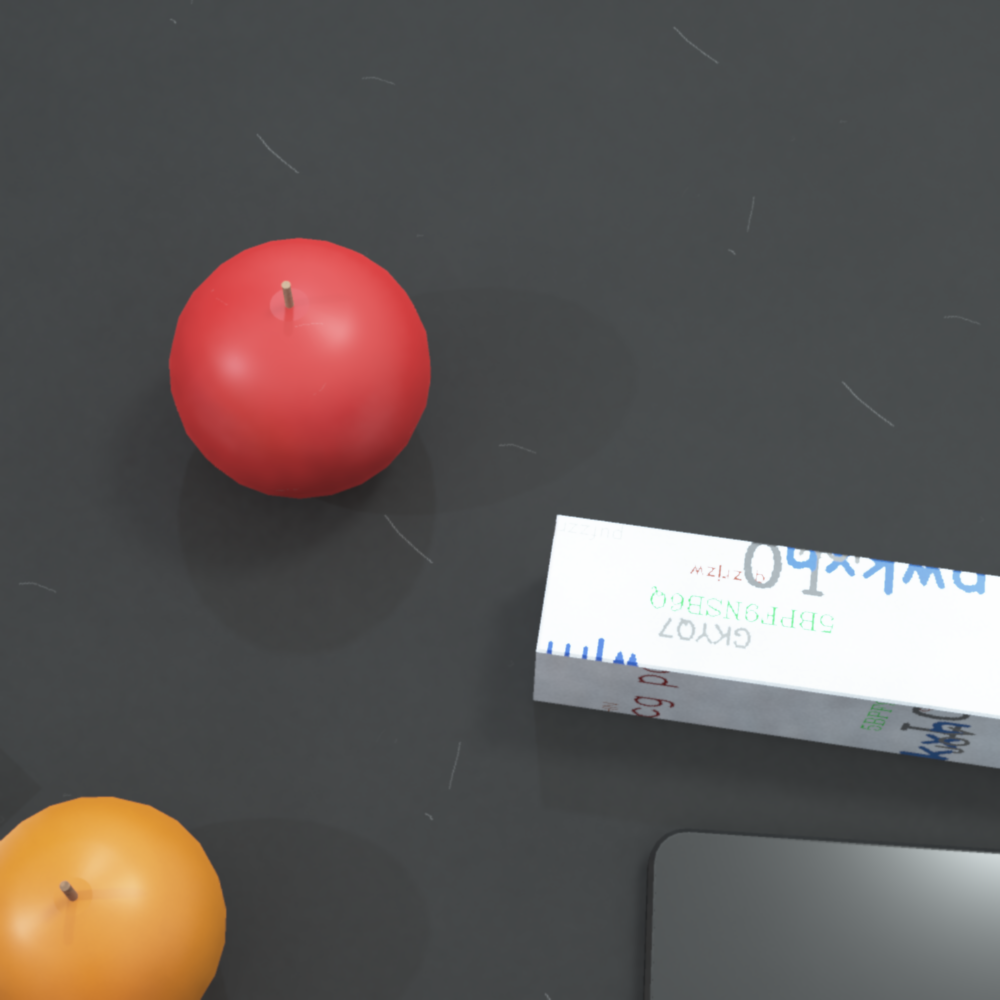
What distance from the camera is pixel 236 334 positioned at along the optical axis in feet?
1.69

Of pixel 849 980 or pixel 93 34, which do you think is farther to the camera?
pixel 93 34

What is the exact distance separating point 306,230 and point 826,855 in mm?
265

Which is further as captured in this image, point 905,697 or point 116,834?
point 905,697

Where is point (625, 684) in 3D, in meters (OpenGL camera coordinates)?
(0.035, -0.052, -0.516)

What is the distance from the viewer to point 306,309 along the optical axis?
515mm

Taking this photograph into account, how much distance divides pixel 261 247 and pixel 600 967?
0.745 ft

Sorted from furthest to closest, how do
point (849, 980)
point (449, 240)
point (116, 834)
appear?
point (449, 240) > point (849, 980) > point (116, 834)

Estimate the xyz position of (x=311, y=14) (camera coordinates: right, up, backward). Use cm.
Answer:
(-6.7, 17.3, -65.4)

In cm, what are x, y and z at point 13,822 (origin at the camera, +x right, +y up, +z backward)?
(-13.9, -9.2, -52.2)

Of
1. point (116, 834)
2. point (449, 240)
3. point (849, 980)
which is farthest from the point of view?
point (449, 240)

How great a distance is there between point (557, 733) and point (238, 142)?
238mm

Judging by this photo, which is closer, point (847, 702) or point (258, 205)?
point (847, 702)

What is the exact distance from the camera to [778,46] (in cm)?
64.9

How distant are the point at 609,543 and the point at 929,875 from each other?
0.419 feet

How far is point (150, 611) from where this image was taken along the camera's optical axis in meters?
0.55

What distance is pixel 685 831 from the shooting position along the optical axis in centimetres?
51.4

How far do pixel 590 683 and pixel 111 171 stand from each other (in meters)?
0.25

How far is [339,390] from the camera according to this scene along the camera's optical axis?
1.686 feet

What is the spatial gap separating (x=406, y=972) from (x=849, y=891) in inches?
4.89

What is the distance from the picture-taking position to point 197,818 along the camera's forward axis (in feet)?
1.72

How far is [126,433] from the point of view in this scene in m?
0.58

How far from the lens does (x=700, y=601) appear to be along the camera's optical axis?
511 mm
